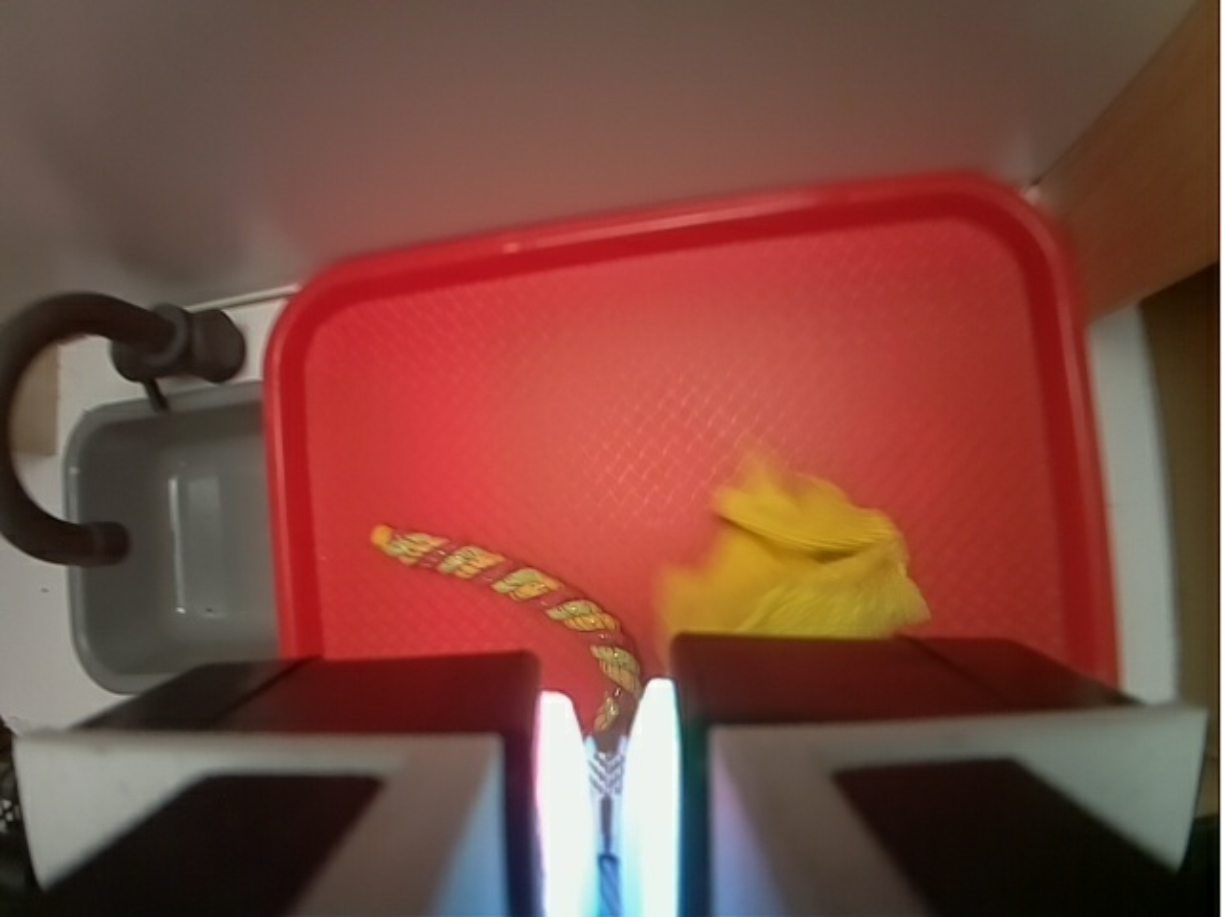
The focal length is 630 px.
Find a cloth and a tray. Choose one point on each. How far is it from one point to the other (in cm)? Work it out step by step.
Cloth: pixel (802, 566), depth ≈ 29.0 cm
Tray: pixel (573, 383), depth ≈ 31.6 cm
Difference in the image plane ≈ 13.8 cm
Depth difference = 31.6 − 29.0 = 2.6 cm
Straight-line distance = √(difference in the image plane² + depth difference²) = √(13.8² + 2.6²) = 14.0 cm
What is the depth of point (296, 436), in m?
0.33
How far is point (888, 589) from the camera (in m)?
0.28
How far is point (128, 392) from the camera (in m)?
0.38
